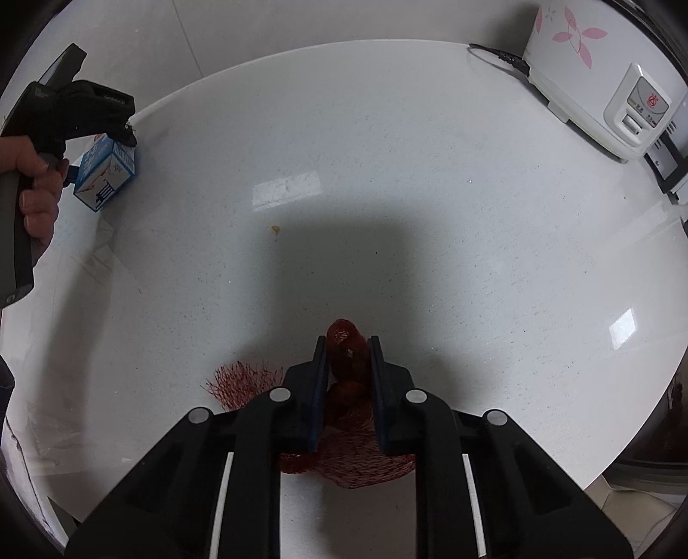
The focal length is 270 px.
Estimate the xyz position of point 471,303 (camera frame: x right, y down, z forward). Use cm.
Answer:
(6.8, 1.3, 13.8)

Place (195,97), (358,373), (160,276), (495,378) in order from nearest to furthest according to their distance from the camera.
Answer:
(358,373), (495,378), (160,276), (195,97)

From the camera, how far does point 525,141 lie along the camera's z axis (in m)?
0.186

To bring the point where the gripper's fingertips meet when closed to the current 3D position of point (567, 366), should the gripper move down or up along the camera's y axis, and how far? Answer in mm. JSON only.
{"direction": "down", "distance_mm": 19}

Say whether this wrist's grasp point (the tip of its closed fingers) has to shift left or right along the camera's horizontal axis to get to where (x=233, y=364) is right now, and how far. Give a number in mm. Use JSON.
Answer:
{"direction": "left", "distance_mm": 65}

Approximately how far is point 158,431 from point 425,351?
17.3 centimetres

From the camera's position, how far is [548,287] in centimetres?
13.9

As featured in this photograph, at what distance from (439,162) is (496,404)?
0.540ft

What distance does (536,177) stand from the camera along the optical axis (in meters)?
0.171

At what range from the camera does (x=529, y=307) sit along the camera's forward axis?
136 millimetres

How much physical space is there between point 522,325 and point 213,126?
30.3 centimetres

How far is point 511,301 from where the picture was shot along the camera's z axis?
13.8 centimetres

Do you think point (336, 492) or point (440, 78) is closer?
point (336, 492)

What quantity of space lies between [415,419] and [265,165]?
0.607ft

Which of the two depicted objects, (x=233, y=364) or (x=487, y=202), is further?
(x=487, y=202)

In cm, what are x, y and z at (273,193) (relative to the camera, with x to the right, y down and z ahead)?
(-5.2, -5.8, 16.7)

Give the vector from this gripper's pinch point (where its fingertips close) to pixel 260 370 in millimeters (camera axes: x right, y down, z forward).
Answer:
(-49, 11, 0)

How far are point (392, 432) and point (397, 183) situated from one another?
149 millimetres

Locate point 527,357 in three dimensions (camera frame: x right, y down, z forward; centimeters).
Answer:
(10.5, 4.5, 12.6)

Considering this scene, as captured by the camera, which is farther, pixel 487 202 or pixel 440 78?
pixel 440 78

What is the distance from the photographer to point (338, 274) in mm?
146

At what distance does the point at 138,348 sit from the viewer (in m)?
0.133

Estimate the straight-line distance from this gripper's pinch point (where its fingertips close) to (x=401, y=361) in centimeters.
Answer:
2.5

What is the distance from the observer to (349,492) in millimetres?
106

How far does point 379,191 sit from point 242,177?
3.96 inches

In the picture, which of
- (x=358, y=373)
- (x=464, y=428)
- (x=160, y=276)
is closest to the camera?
(x=464, y=428)

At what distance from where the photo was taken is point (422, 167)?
17.1 cm
